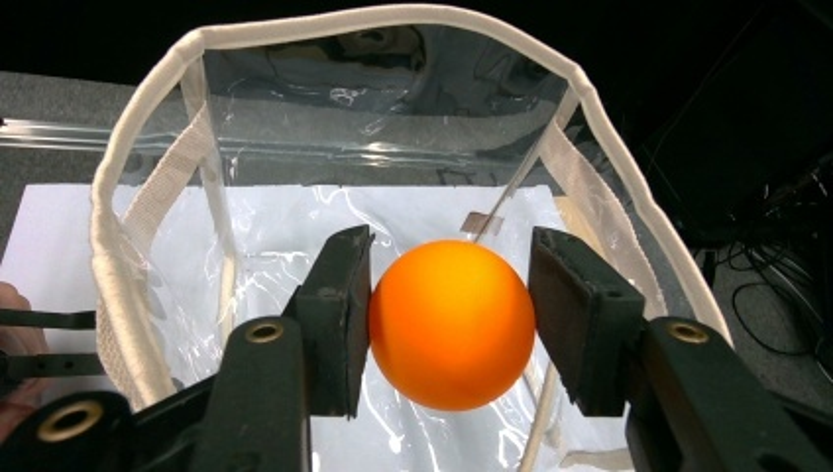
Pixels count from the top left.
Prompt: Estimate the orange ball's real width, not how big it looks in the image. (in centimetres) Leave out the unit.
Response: 3.5

